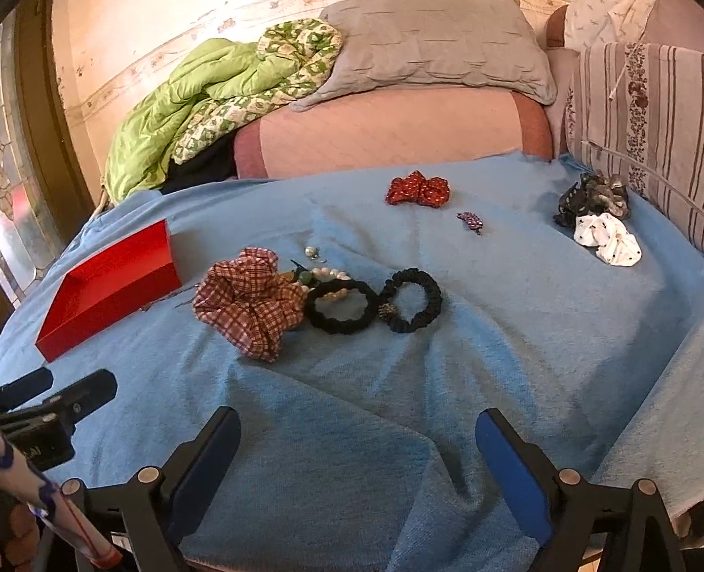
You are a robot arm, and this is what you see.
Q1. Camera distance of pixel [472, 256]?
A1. Around 0.30 metres.

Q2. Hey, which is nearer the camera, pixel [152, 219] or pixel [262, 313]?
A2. Pixel [262, 313].

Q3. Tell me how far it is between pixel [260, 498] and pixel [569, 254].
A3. Around 0.35 metres.

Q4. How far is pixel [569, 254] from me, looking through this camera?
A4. Around 0.27 metres.

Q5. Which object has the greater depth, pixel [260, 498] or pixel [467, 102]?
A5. Pixel [467, 102].

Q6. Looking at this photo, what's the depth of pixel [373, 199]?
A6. Around 0.47 metres.

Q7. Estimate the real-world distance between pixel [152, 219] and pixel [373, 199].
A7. Around 0.51 metres.

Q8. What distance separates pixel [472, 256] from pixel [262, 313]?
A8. Around 0.21 metres.

